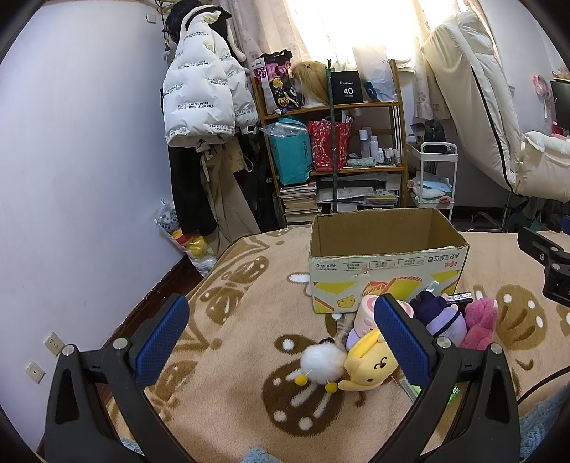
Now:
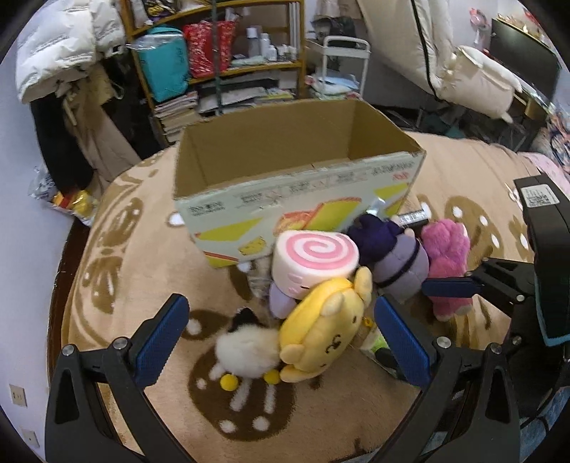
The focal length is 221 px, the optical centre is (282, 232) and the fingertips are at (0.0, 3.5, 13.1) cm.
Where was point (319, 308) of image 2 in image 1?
[377, 336]
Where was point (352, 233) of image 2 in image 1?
[413, 303]
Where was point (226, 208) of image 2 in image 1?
[337, 270]
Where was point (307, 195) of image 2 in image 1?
[385, 271]
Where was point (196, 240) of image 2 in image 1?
[311, 289]
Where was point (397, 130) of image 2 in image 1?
[454, 230]
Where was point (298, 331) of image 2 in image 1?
[360, 350]
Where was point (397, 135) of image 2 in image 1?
[454, 235]
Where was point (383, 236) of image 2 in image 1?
[433, 306]
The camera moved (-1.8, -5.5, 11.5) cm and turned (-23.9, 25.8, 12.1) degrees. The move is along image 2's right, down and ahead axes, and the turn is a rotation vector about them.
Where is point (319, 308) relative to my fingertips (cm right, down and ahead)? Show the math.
In image 1: (377, 336)
Lens distortion: too large to triangulate
Depth ≈ 15.6 cm
Right of the camera ≈ 2.8 cm
Down from the camera ≈ 5.7 cm
From the fingertips = (right, down, depth) - fingertips = (2.8, 5.7, 15.6) - (0.0, 3.5, 13.1) = (2.8, 2.2, 2.5) cm
Between the fingers? no
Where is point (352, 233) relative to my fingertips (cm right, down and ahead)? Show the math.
In image 1: (413, 303)
Lens distortion: too large to triangulate
Depth ≈ 22.3 cm
Right of the camera ≈ 7.4 cm
Down from the camera ≈ 0.1 cm
From the fingertips = (right, down, depth) - fingertips = (7.4, 0.1, 22.3) - (0.0, 3.5, 13.1) = (7.4, -3.4, 9.2) cm
Between the fingers? no
